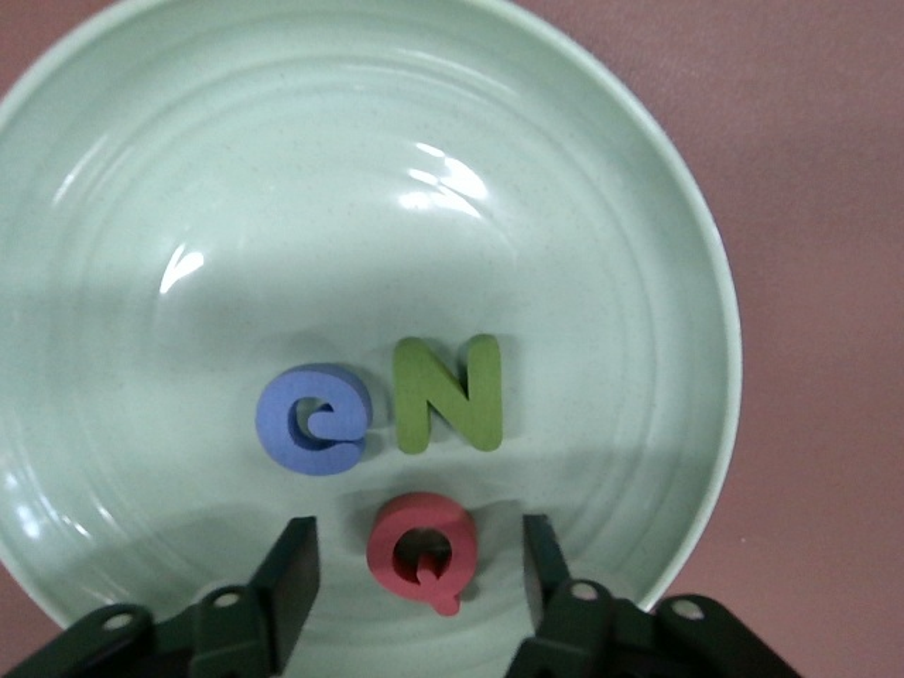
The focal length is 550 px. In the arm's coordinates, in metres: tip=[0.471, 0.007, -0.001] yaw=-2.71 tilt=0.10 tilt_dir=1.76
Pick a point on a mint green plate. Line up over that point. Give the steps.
Mint green plate: pixel (259, 189)
Going straight down, the gripper lands at: (419, 536)
Offset right in the image ~ -0.040 m
Offset up in the image ~ 0.102 m
Image right, in the arm's axes = (cos(yaw), sin(yaw)) = (cos(-2.71), sin(-2.71)) = (-0.908, -0.418)
Image up, in the arm's axes = (-sin(yaw), cos(yaw)) = (0.418, -0.908)
Move = offset right * image right + offset up * image up = -0.040 * (-0.908, -0.418) + 0.102 * (0.418, -0.908) = (0.079, -0.076) m
New position = tip + move = (0.471, 0.007) + (0.079, -0.076) = (0.550, -0.069) m
Length of the move = sqrt(0.079**2 + (-0.076)**2) = 0.110 m
Lined up before the move (within 0.02 m)? 0.110 >= 0.02, so no
